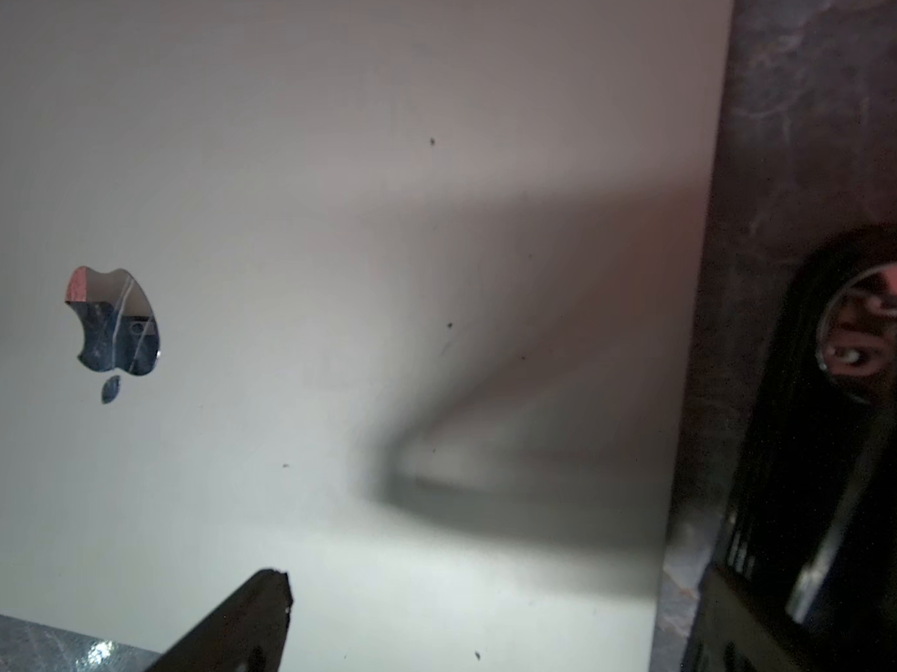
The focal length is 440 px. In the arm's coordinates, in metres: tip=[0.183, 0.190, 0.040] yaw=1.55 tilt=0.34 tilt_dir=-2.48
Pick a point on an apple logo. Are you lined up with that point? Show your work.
Apple logo: pixel (109, 301)
Going straight down, the gripper lands at: (512, 513)
Gap right in the picture ≈ -0.121 m
Gap up in the picture ≈ 0.053 m
Picture right, in the arm's axes = (cos(yaw), sin(yaw)) = (cos(1.55), sin(1.55)) = (0.021, 1.000)
Picture up, in the arm's axes = (-sin(yaw), cos(yaw)) = (-1.000, 0.021)
Move = gap right × picture right + gap up × picture up = -0.121 × (0.021, 1.000) + 0.053 × (-1.000, 0.021) = (-0.056, -0.120) m
Target = tip + move = (0.183, 0.190) + (-0.056, -0.120) = (0.127, 0.070) m
Distance to move = √((-0.056)² + (-0.120)²) = 0.132 m
Lined up (within 0.02 m)? 0.132 ≥ 0.02, so no
